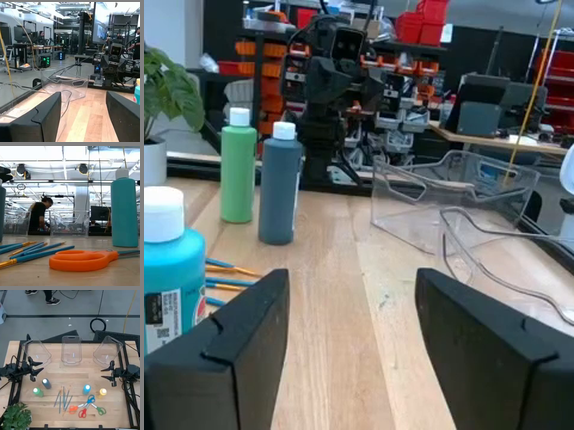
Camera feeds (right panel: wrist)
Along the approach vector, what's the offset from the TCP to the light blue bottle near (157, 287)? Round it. 7 cm.
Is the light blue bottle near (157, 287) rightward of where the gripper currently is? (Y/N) N.
